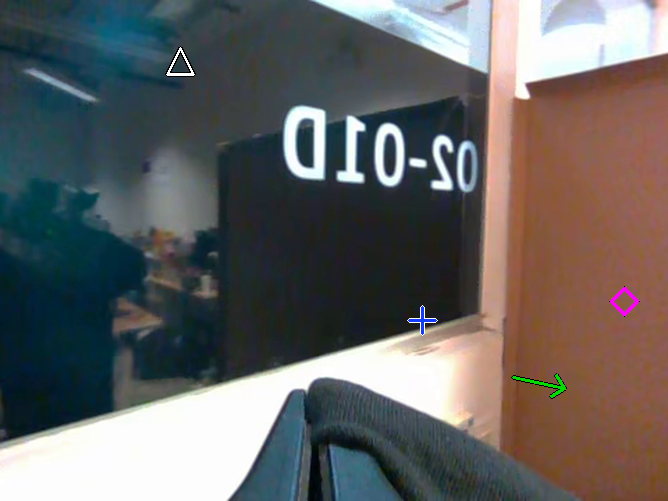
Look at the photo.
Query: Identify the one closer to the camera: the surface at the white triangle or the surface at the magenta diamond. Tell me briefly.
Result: The surface at the white triangle is closer.
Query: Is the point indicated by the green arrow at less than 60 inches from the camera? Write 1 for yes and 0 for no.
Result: 1
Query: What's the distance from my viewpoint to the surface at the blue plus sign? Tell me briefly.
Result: Around 27.5 inches.
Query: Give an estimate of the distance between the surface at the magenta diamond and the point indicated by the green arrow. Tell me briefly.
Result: About 7.0 inches.
